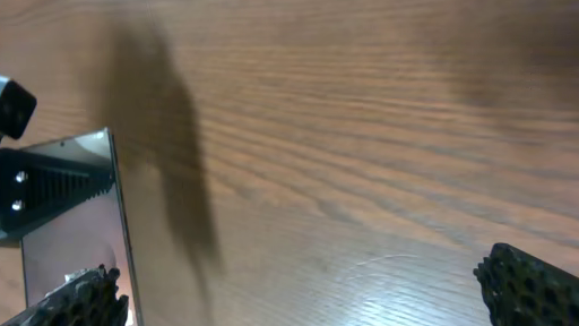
The spot at (189,110) is at a depth of 36.5cm.
Looking through the camera, the spot at (569,256) is about 19.7cm away.
distance from the spot at (569,256) to the spot at (331,119) is roughly 16.7cm
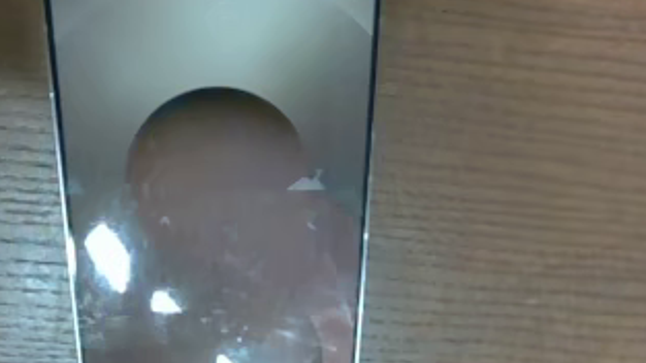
The spot at (424,145) is at a depth of 18.4cm.
Looking through the camera, the spot at (541,38) is about 18.3cm away.
distance from the spot at (36,67) to the spot at (424,145) is roughly 10.1cm
